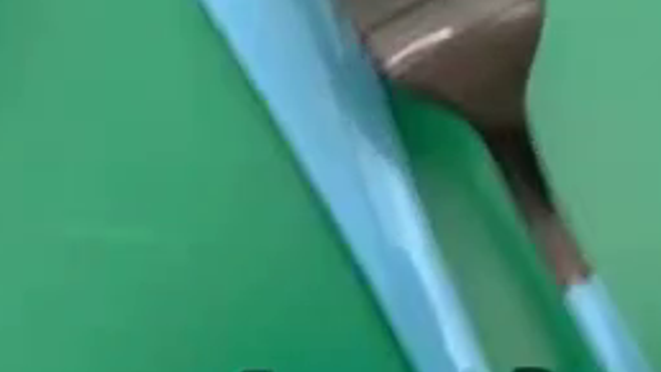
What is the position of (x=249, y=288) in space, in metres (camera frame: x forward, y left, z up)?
(0.128, 0.013, -0.016)

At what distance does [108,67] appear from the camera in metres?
0.136

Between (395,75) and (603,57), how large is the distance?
3.9 cm

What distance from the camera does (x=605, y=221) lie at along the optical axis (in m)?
0.129

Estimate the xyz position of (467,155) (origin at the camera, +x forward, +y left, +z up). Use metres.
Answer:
(0.131, -0.021, 0.005)

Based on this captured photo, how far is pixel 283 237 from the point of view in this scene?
129 mm

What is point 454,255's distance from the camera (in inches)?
5.03

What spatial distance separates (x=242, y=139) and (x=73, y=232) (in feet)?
0.100

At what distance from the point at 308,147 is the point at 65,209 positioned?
4.0cm

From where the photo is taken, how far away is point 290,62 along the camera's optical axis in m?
0.132

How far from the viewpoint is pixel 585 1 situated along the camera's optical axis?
0.136 meters

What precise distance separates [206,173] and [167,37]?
0.023 meters

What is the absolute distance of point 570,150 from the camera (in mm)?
131

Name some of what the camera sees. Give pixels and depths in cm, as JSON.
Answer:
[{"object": "crossed fork", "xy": [452, 11], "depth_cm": 11.6}]

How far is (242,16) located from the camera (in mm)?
134
